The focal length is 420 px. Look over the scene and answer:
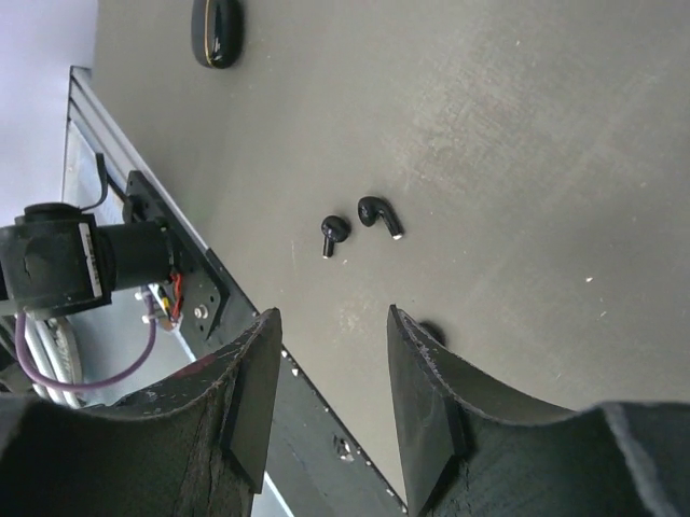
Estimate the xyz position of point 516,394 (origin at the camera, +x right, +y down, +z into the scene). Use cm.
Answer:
(3.3, 2.5, 7.9)

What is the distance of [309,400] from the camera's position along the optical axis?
325mm

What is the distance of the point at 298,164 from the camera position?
29.2 cm

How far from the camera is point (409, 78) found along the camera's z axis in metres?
0.224

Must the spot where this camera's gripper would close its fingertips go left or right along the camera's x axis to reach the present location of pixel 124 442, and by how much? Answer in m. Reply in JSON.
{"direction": "left", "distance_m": 0.019}

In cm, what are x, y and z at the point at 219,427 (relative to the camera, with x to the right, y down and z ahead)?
(-2.1, 2.7, 6.9)

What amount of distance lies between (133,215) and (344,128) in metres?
0.305

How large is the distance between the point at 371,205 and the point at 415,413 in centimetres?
16.1

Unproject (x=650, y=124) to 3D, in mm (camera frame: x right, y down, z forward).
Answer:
(117, -53, 159)

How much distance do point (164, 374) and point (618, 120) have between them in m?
0.494

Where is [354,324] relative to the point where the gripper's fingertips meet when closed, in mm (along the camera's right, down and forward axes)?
(10, 22, 133)

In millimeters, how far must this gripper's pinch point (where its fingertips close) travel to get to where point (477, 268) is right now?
100

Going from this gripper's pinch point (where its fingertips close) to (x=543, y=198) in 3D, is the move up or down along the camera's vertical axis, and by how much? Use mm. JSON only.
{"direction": "up", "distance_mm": 49}

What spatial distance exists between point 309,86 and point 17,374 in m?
0.759

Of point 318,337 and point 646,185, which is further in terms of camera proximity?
point 318,337

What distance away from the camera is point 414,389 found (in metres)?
0.096

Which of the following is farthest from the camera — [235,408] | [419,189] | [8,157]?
[8,157]

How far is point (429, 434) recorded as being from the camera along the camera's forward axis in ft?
0.270

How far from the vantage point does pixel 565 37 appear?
0.568ft

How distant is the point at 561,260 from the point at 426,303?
7.7 cm

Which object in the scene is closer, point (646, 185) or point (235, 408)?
point (235, 408)

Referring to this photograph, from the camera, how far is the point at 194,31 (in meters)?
0.308

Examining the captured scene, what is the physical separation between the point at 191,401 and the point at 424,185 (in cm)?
18.4

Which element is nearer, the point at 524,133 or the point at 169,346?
the point at 524,133

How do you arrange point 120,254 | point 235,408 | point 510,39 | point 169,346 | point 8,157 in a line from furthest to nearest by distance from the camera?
1. point 8,157
2. point 169,346
3. point 120,254
4. point 510,39
5. point 235,408

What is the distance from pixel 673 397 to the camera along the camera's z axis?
0.555 feet

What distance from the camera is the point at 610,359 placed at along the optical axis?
0.182 m
